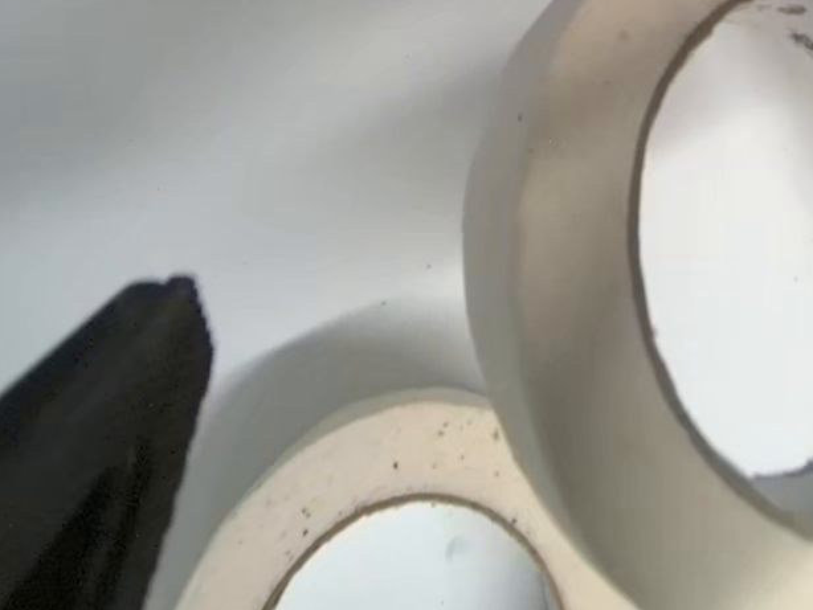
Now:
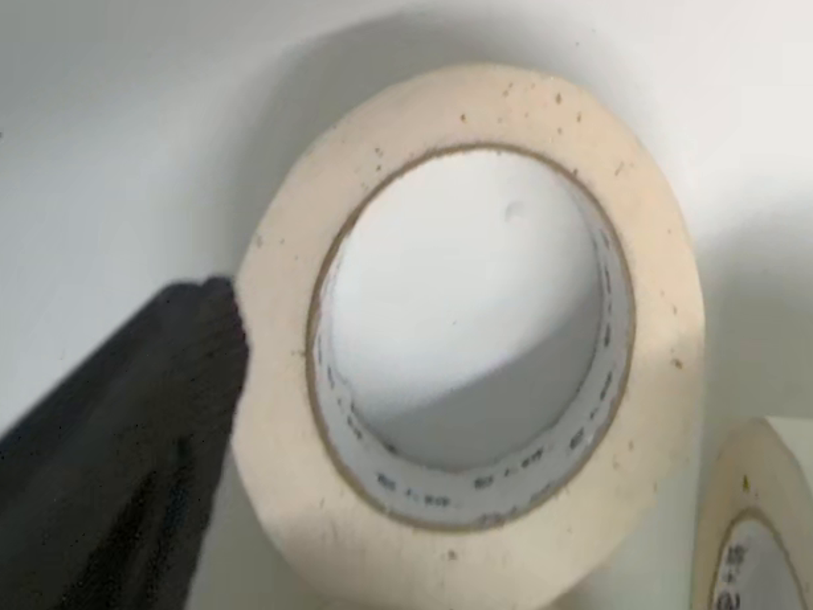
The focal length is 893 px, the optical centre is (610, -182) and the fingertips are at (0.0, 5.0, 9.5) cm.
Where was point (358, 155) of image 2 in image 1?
[283, 517]
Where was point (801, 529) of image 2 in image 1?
out of view
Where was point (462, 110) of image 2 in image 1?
[395, 456]
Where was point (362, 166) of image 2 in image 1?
[287, 530]
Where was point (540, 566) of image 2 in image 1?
out of view
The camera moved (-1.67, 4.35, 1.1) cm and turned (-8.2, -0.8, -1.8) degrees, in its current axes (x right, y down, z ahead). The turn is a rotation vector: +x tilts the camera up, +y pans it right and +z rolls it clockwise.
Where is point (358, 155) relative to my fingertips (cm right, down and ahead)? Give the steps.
In image 1: (283, 517)
Lens distortion: small, but non-square pixels can throw off triangulation
Depth: about 22.5 cm
Right of the camera: about -6.4 cm
Down from the camera: about 8.0 cm
From the fingertips = (right, down, depth) - fingertips = (-6.4, 8.0, 22.5) - (0.0, 5.0, 9.5) = (-6.4, 3.0, 13.0) cm
Between the fingers? no
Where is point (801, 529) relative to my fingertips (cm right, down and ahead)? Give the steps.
In image 1: out of view, so can't triangulate
Depth: about 18.8 cm
Right of the camera: about 4.0 cm
Down from the camera: about 14.1 cm
From the fingertips = (right, down, depth) - fingertips = (4.0, 14.1, 18.8) - (0.0, 5.0, 9.5) = (4.0, 9.1, 9.3) cm
Between the fingers? no
